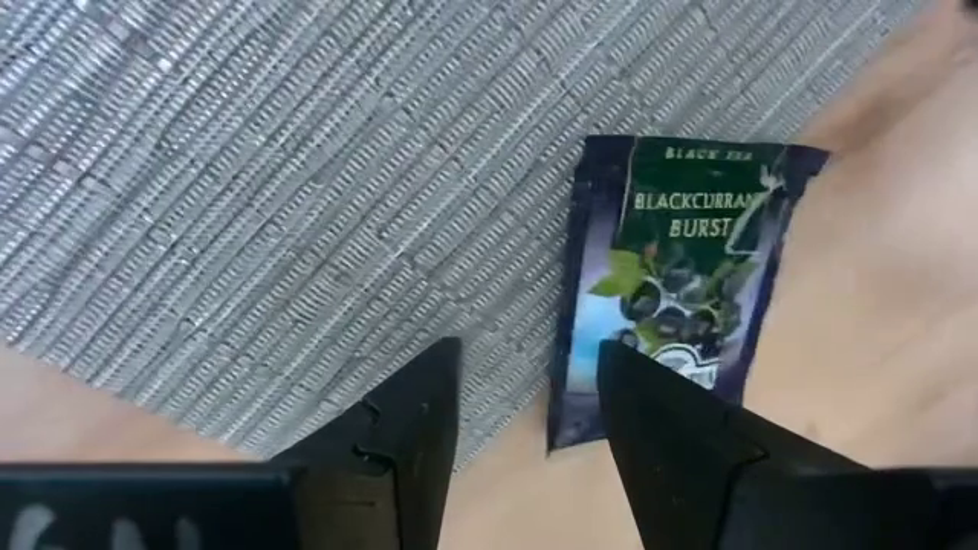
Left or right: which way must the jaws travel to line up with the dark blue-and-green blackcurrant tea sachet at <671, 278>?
right
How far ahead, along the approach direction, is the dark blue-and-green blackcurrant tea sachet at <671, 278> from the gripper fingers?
7 millimeters
